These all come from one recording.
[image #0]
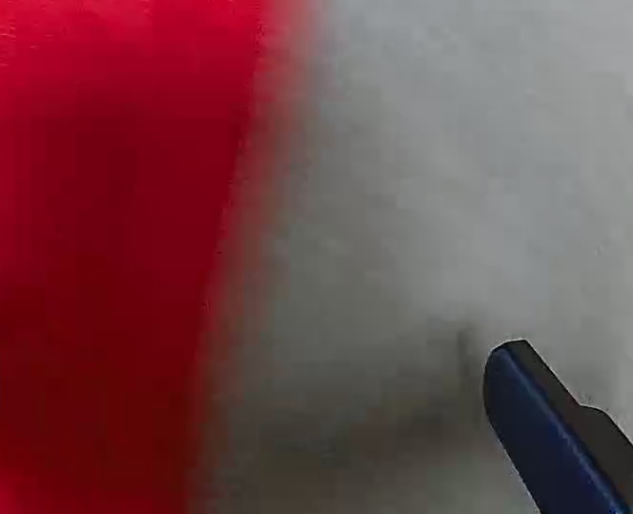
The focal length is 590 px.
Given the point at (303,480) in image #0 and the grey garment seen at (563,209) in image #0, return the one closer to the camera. The nearer one is the point at (303,480) in image #0.
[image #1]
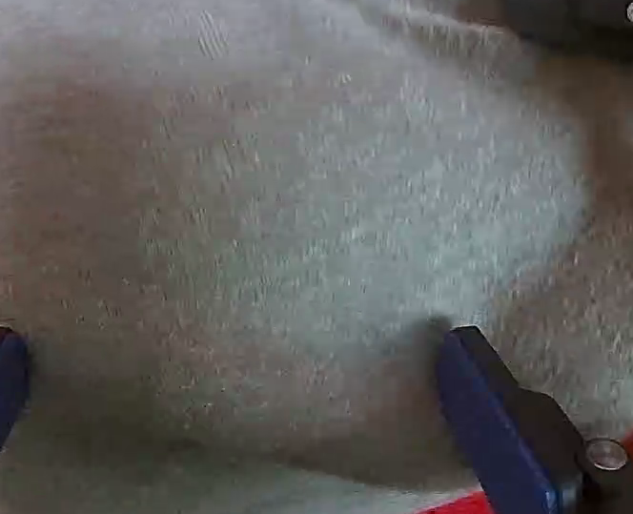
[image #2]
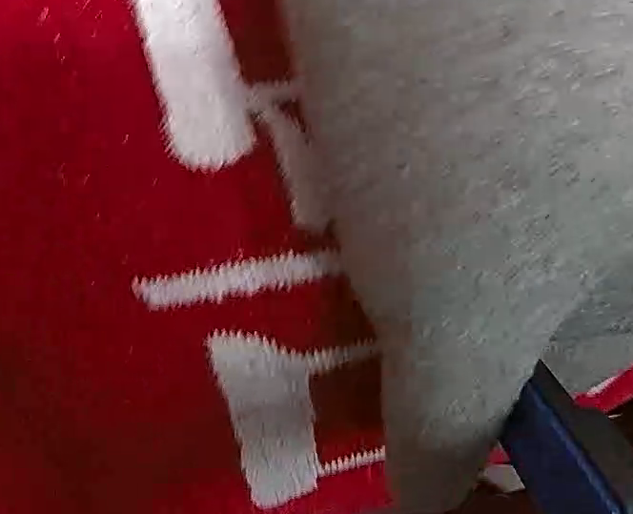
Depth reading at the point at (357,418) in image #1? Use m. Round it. Estimated at 0.14 metres.
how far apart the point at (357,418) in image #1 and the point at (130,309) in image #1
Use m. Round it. Estimated: 0.06 metres.
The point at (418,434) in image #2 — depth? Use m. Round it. About 0.10 metres from the camera.
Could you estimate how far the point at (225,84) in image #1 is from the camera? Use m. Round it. Its depth is about 0.16 metres.
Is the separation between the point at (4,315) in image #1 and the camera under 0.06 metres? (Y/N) N.
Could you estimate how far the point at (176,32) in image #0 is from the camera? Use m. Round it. That's 0.14 metres.
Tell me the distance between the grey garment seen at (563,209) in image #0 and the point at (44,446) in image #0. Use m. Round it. The distance is about 0.13 metres.
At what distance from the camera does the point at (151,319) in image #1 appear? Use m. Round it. About 0.14 metres from the camera.
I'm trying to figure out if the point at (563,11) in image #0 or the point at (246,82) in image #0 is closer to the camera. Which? The point at (246,82) in image #0 is nearer.
